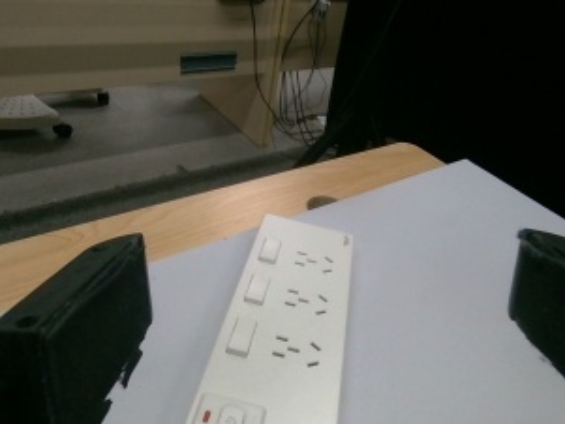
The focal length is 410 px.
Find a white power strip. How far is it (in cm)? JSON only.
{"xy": [273, 336], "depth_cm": 27.6}
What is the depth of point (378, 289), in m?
0.361
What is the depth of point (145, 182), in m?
1.463
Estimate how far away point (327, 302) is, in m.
0.307
